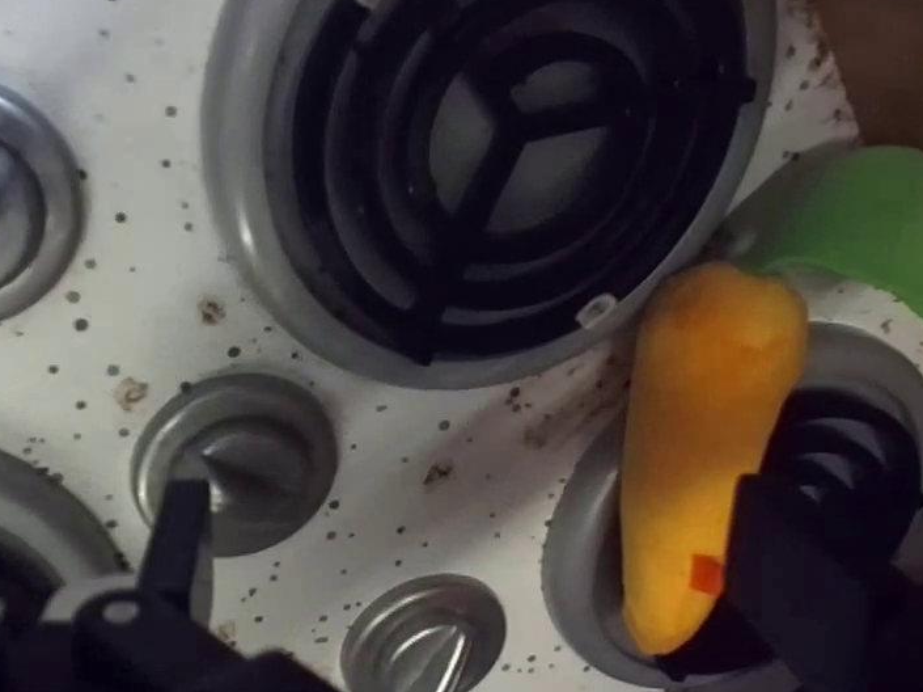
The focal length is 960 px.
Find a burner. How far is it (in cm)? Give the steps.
Pixel: (511, 100)
Edge pixels: (215, 157), (746, 157)
Size in the image = 746 - 215 = 531 px
Real size ≈ 12.4 cm
Distance from the camera = focal length × real size / size in the image = 960 × 12.4 / 531 = 22.4 cm
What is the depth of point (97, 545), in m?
0.245
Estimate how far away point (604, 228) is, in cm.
22.5
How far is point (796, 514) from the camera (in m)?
0.139
